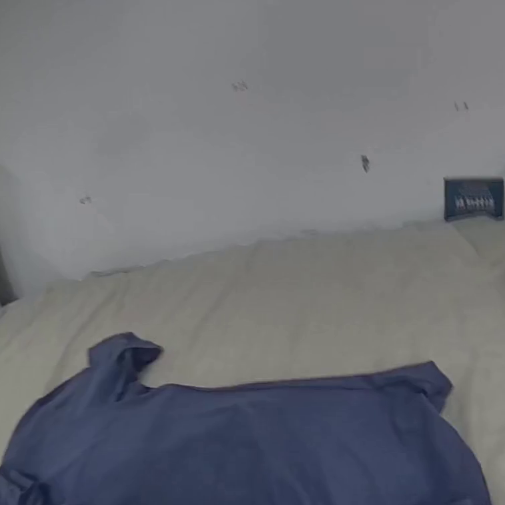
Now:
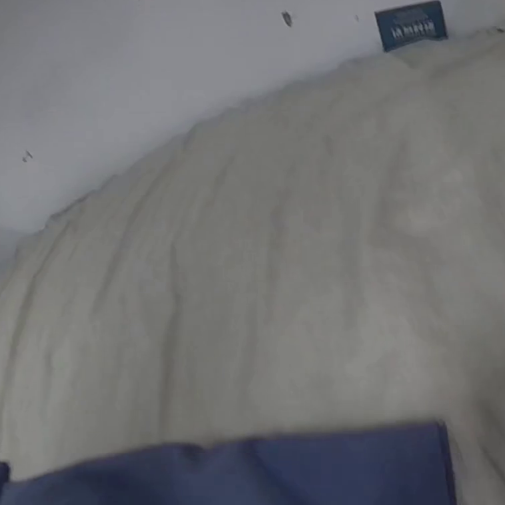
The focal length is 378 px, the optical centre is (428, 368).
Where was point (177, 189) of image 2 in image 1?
[245, 327]
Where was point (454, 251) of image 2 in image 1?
out of view
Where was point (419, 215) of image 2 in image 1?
out of view
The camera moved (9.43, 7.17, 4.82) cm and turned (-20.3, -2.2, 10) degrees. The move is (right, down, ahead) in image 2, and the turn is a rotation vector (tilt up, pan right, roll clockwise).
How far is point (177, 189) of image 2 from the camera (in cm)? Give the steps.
In image 1: (245, 327)
Lens distortion: too large to triangulate
Estimated depth ~ 44.4 cm
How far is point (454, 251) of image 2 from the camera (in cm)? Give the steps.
In image 1: out of view, so can't triangulate
Estimated depth ~ 25.5 cm
